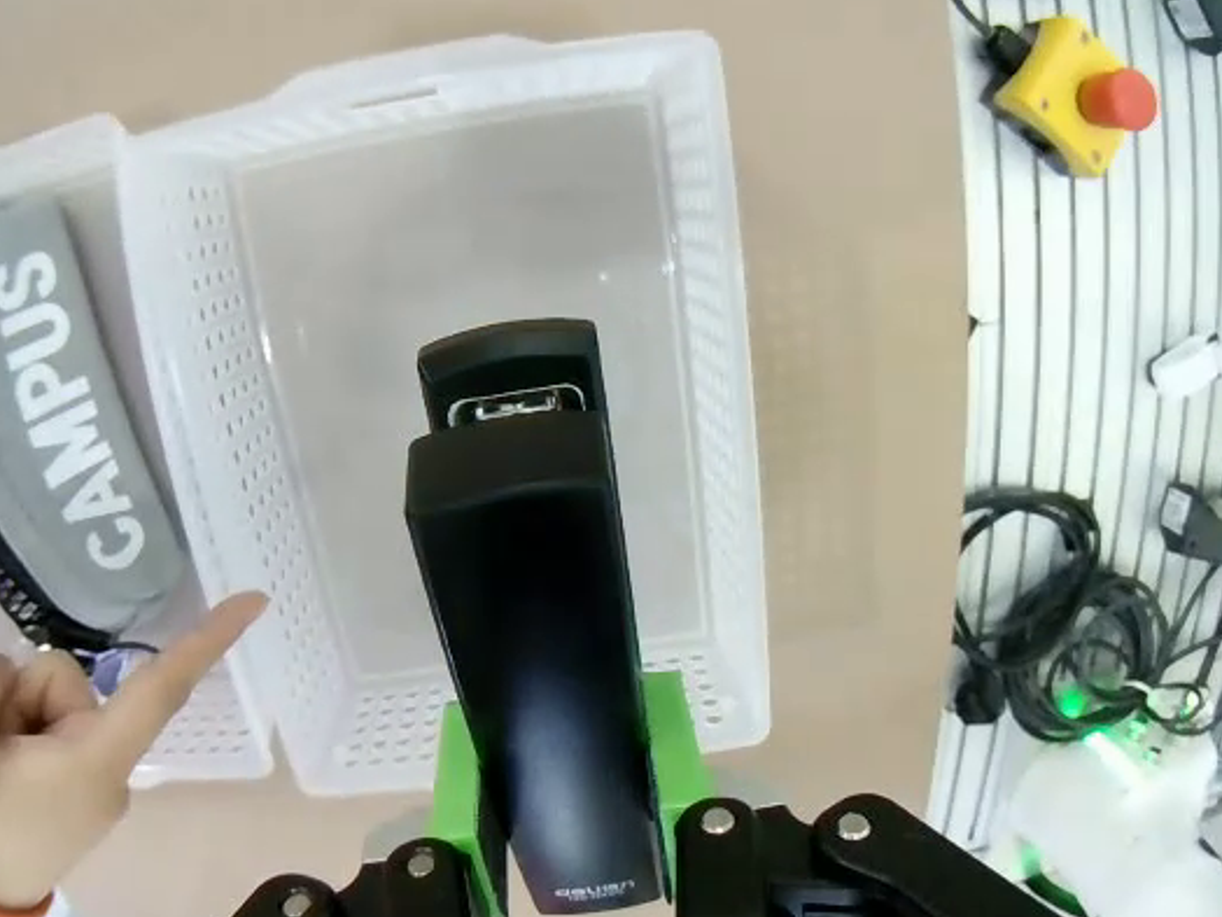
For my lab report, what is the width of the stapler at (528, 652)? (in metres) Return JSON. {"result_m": 0.027}
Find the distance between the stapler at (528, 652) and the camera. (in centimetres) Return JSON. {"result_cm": 11.5}
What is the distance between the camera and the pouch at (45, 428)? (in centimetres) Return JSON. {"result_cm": 32.7}
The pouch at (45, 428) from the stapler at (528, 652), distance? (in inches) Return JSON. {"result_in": 12.2}
